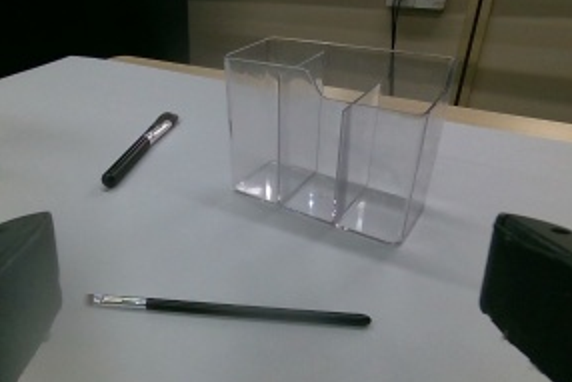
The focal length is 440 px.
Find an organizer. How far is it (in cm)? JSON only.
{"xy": [337, 105], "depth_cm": 23.9}
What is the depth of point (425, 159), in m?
0.242
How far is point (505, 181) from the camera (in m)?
0.318
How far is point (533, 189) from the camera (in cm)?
30.7
